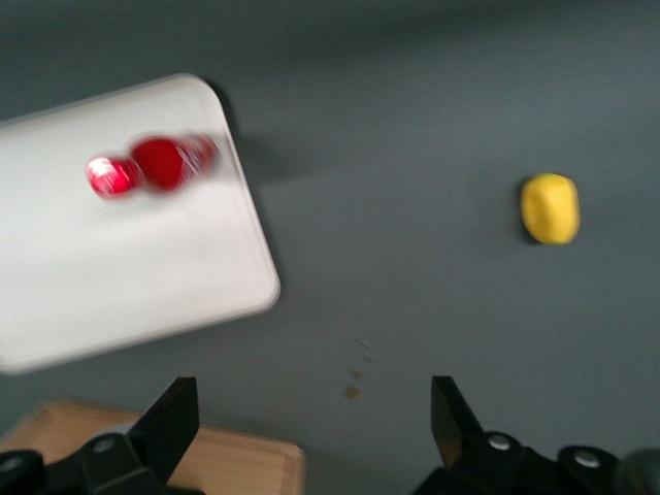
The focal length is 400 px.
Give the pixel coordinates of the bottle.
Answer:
(156, 165)

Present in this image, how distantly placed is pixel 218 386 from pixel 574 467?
0.488 metres

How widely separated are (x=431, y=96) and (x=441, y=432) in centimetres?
37.4

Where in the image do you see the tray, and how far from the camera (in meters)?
(124, 279), 0.462 meters

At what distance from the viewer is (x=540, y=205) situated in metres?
0.424

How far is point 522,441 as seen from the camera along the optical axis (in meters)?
0.559

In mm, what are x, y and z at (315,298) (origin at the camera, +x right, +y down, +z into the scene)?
(-24, 61, 481)

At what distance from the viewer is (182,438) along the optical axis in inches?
5.02

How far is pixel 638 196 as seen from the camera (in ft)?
1.514

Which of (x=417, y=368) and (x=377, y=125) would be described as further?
(x=417, y=368)

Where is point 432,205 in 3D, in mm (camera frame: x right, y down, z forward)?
(112, -48, 454)

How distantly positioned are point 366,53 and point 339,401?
0.421 meters

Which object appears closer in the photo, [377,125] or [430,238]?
[377,125]

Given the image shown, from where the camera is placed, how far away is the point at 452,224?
46.1 cm

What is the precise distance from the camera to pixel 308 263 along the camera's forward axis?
46.7 cm

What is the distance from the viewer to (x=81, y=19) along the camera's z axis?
0.383 m

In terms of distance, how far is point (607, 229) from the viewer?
47.2cm

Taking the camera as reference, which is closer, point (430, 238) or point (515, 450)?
point (515, 450)

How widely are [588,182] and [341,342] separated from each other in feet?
1.139
